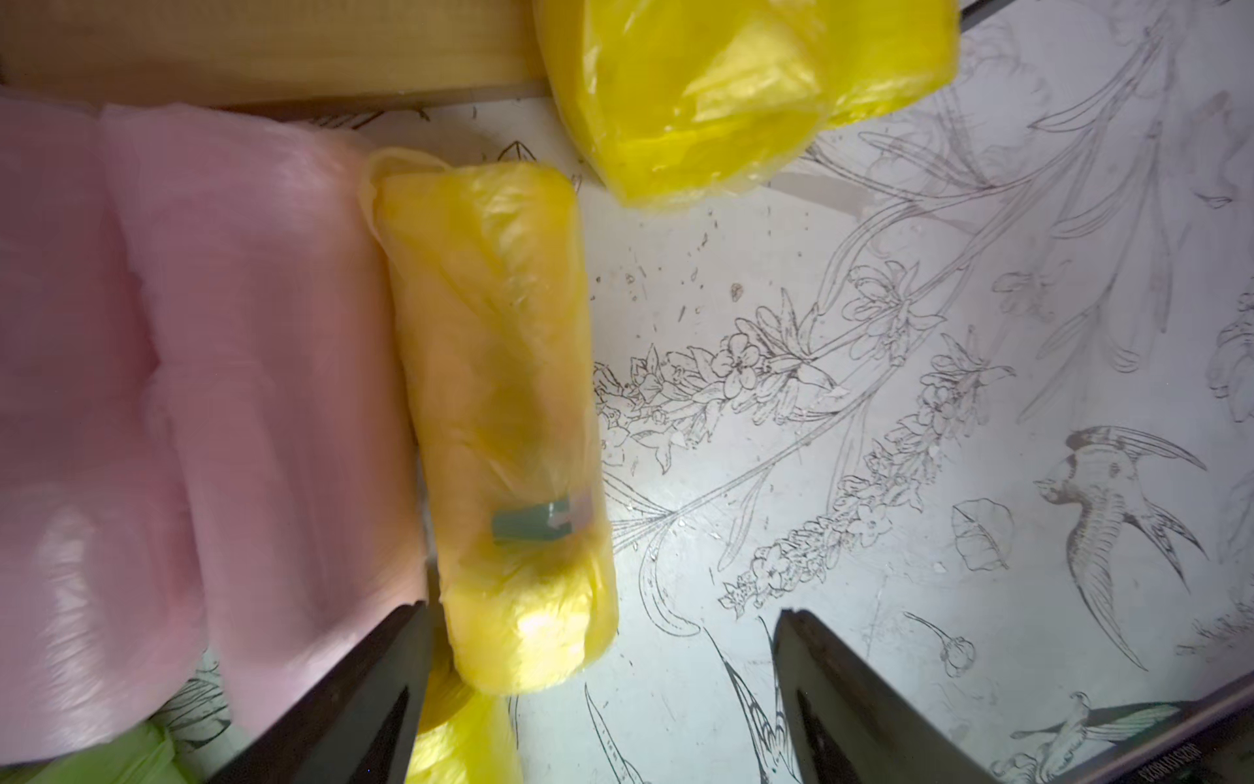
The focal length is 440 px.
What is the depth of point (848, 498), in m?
0.193
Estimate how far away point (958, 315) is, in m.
0.195
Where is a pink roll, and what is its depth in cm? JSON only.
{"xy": [258, 268], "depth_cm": 9.6}
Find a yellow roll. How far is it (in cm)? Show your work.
Pixel: (477, 230)
Endpoints: (462, 169), (564, 678)
Span in pixels = sqrt((564 - 462)^2 + (678 - 169)^2) = 519 px
Actual span: about 12.8 cm
Distance = focal length * actual span / span in pixels = 440 * 12.8 / 519 = 10.9 cm
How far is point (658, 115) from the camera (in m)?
0.102
